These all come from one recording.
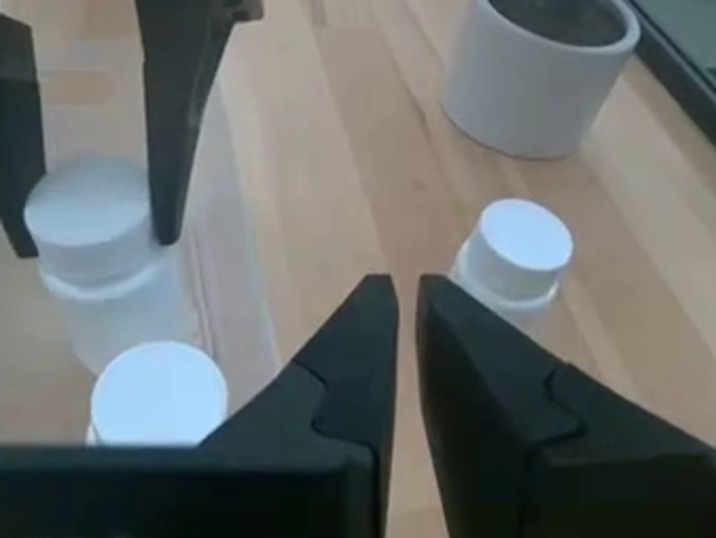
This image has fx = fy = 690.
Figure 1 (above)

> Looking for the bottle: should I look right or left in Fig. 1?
left
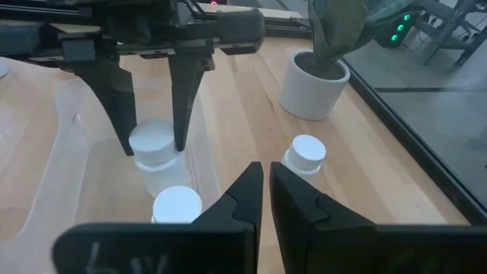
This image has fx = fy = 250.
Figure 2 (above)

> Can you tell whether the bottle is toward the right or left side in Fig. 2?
left
